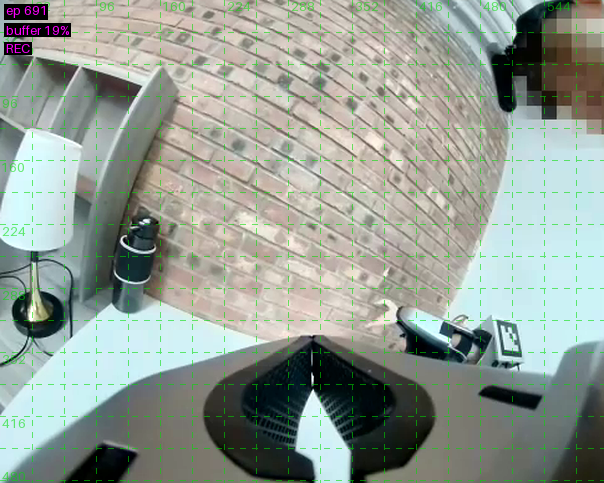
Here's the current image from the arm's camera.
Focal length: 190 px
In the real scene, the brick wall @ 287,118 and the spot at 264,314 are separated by 597 mm, point to point.
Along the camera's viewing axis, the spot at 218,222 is 500 mm out.
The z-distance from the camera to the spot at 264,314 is 584 mm.
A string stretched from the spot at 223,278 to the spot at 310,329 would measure 350 mm.
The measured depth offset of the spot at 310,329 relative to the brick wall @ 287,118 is 155 mm.
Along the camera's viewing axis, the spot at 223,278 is 533 mm out.
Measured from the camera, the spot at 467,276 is 783 mm away.
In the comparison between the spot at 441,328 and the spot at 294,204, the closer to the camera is the spot at 441,328.
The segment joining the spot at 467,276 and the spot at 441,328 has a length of 914 mm.
